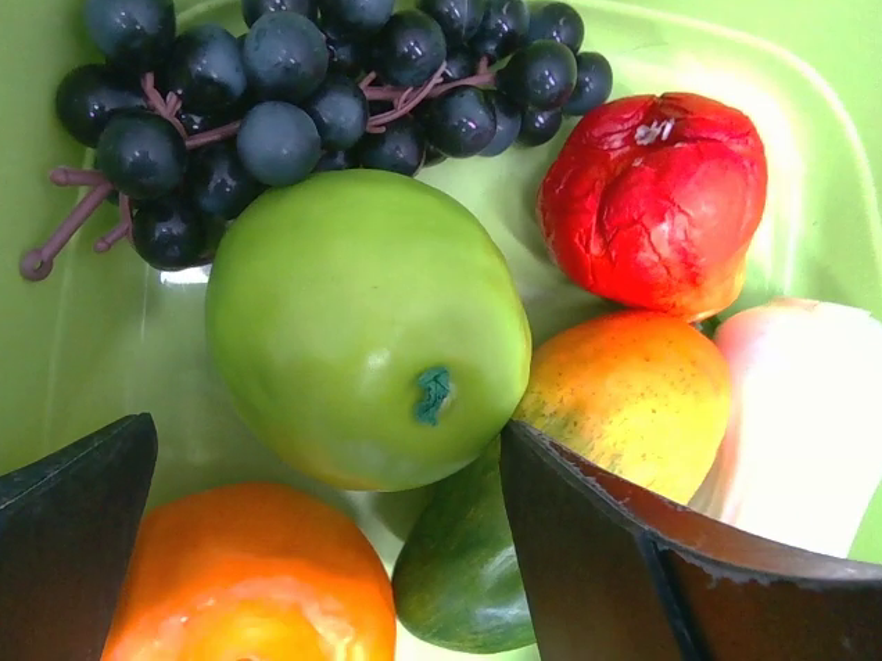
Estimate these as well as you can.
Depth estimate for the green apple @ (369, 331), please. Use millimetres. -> roughly 122 mm
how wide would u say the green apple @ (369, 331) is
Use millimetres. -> roughly 69 mm
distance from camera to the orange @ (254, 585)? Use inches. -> roughly 6 in
